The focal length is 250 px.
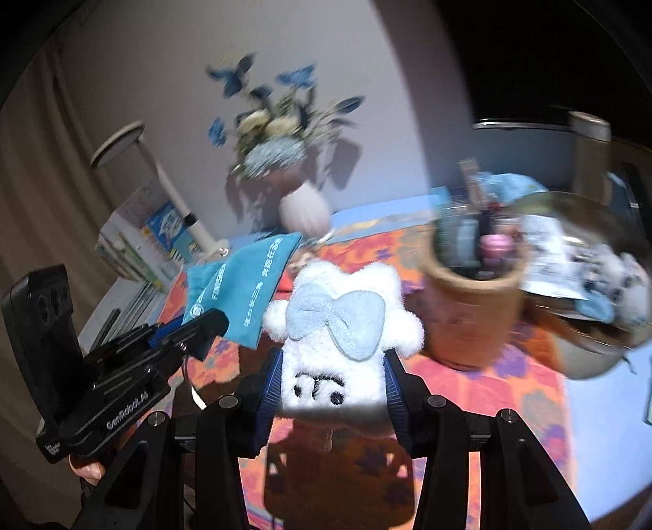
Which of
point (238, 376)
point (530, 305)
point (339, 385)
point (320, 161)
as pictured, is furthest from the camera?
point (320, 161)

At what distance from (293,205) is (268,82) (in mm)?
273

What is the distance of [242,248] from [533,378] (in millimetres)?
287

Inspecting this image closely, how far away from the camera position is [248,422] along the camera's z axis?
0.071 meters

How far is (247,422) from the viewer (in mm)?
71

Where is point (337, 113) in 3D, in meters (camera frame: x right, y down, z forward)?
(0.016, -0.320, 0.376)

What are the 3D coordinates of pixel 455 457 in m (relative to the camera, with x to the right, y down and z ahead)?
(0.034, 0.045, 0.049)

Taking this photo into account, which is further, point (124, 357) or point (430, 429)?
point (124, 357)

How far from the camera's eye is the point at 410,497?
151 millimetres

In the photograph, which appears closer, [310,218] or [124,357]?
[124,357]

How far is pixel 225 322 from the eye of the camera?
0.527 ft

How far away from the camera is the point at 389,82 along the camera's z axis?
0.335 m

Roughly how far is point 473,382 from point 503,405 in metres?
0.041

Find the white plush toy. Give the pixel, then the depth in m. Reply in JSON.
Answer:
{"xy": [342, 326], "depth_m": 0.106}

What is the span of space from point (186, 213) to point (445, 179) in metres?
0.660

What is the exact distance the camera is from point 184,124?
0.451 m

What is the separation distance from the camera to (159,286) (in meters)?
0.631

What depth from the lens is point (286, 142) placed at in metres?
0.348
